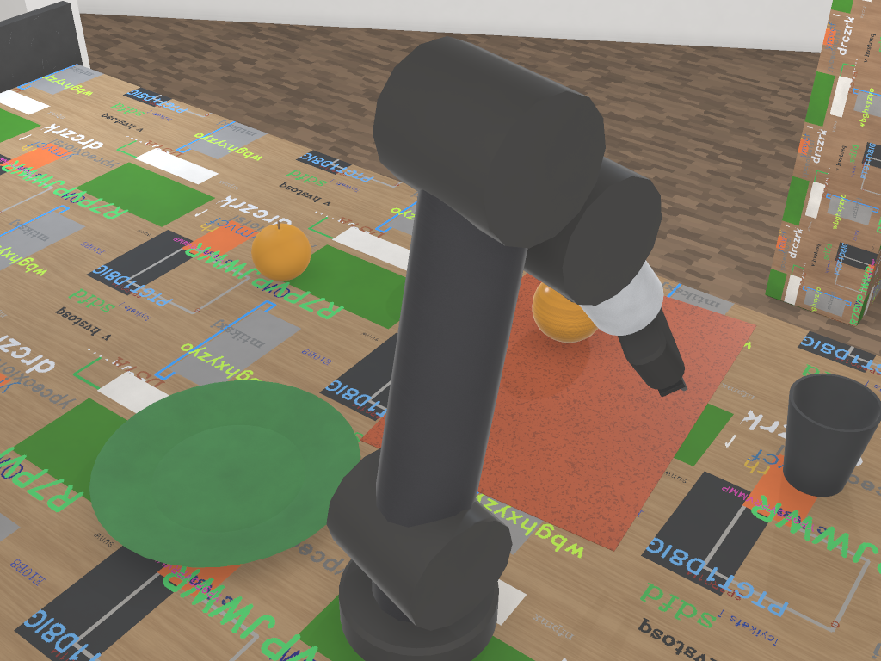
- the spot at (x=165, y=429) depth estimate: 1040 millimetres
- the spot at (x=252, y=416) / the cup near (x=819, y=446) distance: 542 millimetres
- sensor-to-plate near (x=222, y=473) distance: 999 millimetres
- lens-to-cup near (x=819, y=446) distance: 942 millimetres
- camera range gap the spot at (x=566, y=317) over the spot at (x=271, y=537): 204 millimetres
